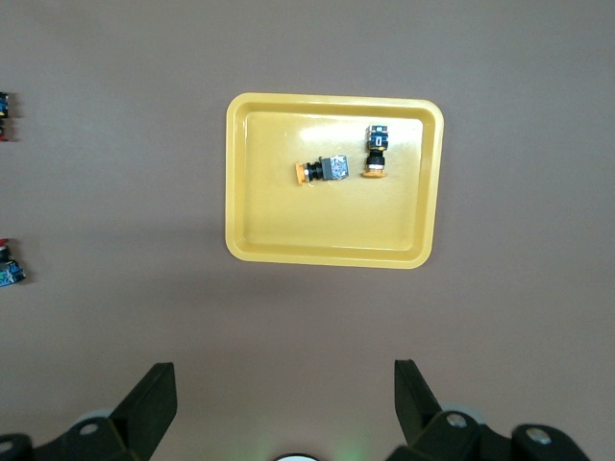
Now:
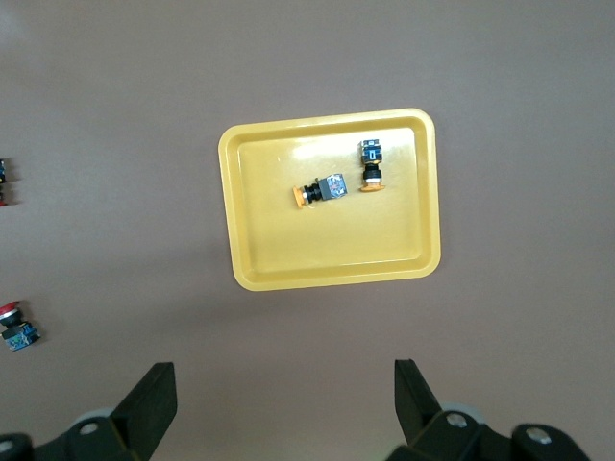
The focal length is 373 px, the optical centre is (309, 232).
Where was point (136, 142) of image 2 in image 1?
[145, 96]
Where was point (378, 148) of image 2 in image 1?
[385, 135]
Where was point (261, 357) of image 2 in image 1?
[242, 326]
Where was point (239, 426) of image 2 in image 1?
[212, 390]
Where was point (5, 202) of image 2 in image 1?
[5, 137]
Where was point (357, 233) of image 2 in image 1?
[353, 217]
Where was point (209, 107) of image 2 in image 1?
[222, 70]
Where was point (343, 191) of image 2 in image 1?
[345, 173]
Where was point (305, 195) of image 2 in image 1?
[306, 172]
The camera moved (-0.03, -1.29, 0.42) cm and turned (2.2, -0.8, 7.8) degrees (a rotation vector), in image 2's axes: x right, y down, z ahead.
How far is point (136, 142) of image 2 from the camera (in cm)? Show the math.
Same point in image 1: (145, 96)
Lens distortion: small
Without the rotation = (145, 96) rotated by (-2.2, 0.8, -7.8) degrees = (137, 135)
Shift in y = 135 − 142 = -7 px, too small to triangulate
Depth ≈ 60.2 cm
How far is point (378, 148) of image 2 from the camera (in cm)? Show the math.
Same point in image 1: (385, 135)
Lens distortion: small
Without the rotation = (385, 135) rotated by (-2.2, 0.8, -7.8) degrees = (377, 140)
Shift in y = 140 − 148 = -8 px, too small to triangulate
Depth ≈ 55.7 cm
